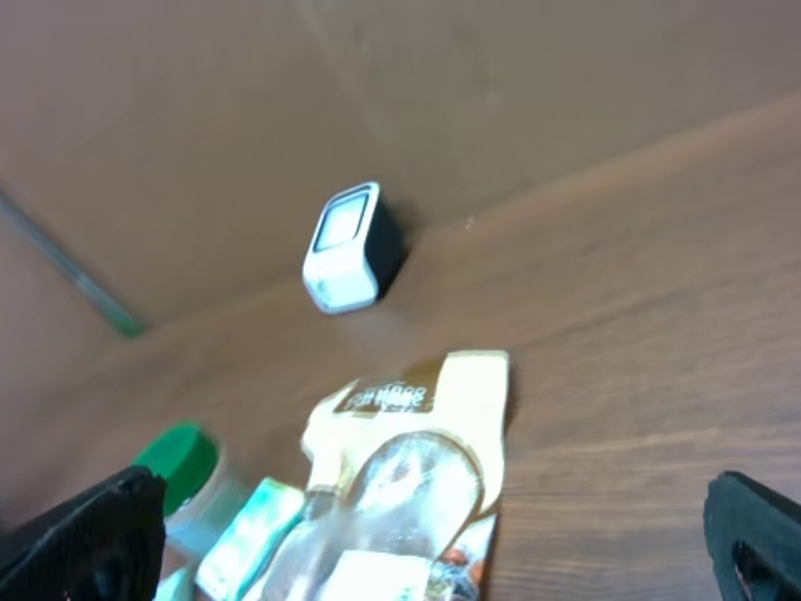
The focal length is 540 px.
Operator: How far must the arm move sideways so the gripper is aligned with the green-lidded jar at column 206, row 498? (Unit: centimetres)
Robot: left by 16.3cm
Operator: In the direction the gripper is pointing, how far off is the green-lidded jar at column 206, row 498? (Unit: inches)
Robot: ~7.8in
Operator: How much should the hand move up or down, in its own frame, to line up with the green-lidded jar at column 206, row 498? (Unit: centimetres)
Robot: down by 20.0cm
